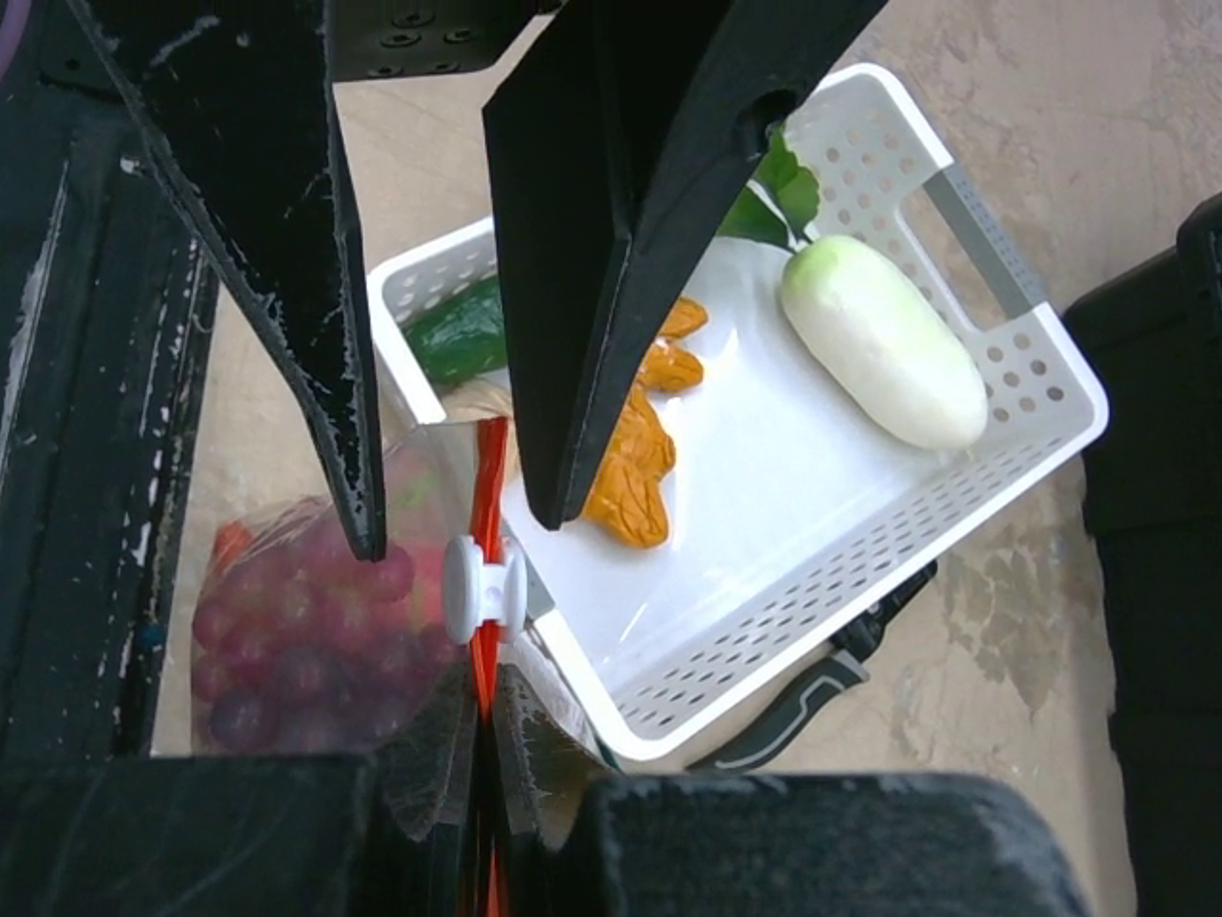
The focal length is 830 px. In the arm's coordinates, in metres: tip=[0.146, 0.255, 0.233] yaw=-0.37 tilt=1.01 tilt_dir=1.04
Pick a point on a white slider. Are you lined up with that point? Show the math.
White slider: at (485, 587)
Where the gripper would land if it went straight down: (396, 678)
Gap right in the image ≈ -0.006 m, after correcting for the viewing angle (in raw pixels, the point is right of the landing spot)
Gap up in the image ≈ 0.012 m
Image right, in the arm's axes = (cos(yaw), sin(yaw)) = (cos(-0.37), sin(-0.37)) = (0.932, -0.362)
Image up, in the arm's axes = (-sin(yaw), cos(yaw)) = (0.362, 0.932)
Move = gap right · image right + gap up · image up = -0.006 · (0.932, -0.362) + 0.012 · (0.362, 0.932) = (-0.001, 0.013) m
Goal = tip + move = (0.146, 0.255) + (-0.001, 0.013) = (0.145, 0.268) m
Distance to move = √((-0.001)² + 0.013²) = 0.013 m
Lined up (within 0.02 m)? 0.013 < 0.02, so yes
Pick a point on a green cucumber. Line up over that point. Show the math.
Green cucumber: at (457, 333)
Where the gripper would land if it went straight down: (396, 678)
Gap right in the image ≈ 0.033 m
Gap up in the image ≈ 0.146 m
Image right, in the arm's axes = (cos(yaw), sin(yaw)) = (cos(-0.37), sin(-0.37)) = (0.932, -0.362)
Image up, in the arm's axes = (-sin(yaw), cos(yaw)) = (0.362, 0.932)
Move = gap right · image right + gap up · image up = 0.033 · (0.932, -0.362) + 0.146 · (0.362, 0.932) = (0.084, 0.124) m
Goal = tip + move = (0.146, 0.255) + (0.084, 0.124) = (0.230, 0.379) m
Distance to move = √(0.084² + 0.124²) = 0.150 m
Lined up before moving (within 0.02 m)? 0.150 ≥ 0.02, so no
